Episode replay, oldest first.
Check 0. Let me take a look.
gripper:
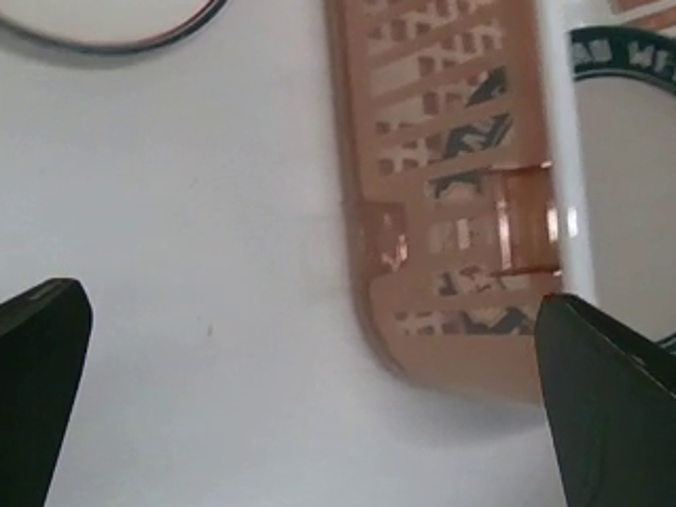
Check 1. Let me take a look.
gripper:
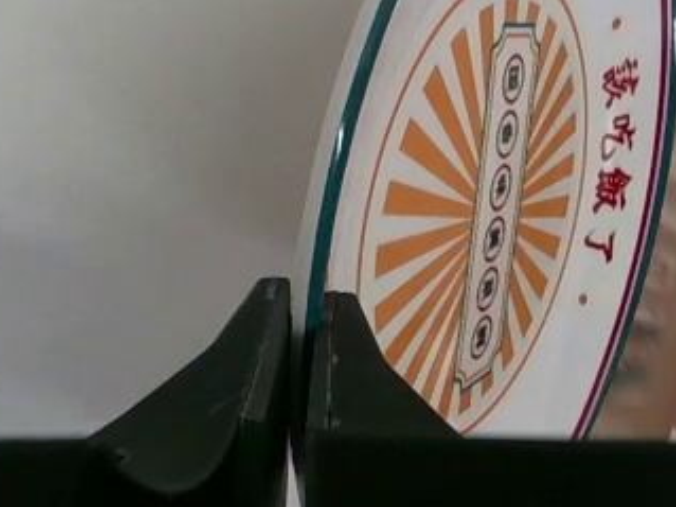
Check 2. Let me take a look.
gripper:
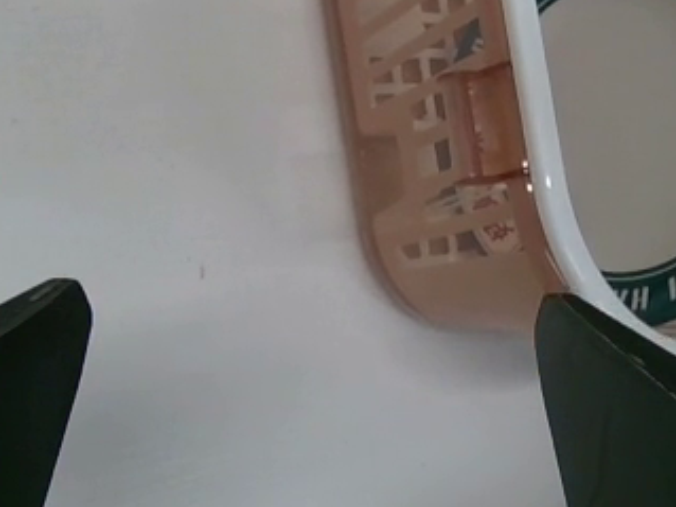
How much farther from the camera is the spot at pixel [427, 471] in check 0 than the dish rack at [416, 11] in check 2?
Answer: 12.1 cm
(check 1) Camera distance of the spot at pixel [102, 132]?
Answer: around 29.8 cm
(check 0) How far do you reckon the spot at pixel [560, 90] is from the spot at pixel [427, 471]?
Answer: around 26.0 cm
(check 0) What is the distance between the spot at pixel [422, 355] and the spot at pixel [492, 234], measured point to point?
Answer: around 11.5 cm
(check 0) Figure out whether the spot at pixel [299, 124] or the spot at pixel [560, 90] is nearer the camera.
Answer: the spot at pixel [560, 90]
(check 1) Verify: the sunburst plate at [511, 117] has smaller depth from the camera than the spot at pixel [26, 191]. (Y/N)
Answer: Y
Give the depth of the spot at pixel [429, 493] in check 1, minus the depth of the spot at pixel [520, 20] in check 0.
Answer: -32.1 cm
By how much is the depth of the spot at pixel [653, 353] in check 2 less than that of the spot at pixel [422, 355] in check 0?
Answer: 33.8 cm
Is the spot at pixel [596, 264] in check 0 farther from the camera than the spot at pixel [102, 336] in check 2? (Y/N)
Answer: Y
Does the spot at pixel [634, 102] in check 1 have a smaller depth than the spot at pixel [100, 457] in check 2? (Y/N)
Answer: Y
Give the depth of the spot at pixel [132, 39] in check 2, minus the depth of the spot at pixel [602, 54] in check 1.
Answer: 16.1 cm
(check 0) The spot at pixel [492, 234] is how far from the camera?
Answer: around 35.5 cm
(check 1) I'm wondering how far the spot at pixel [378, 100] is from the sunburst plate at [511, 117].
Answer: around 6.1 cm
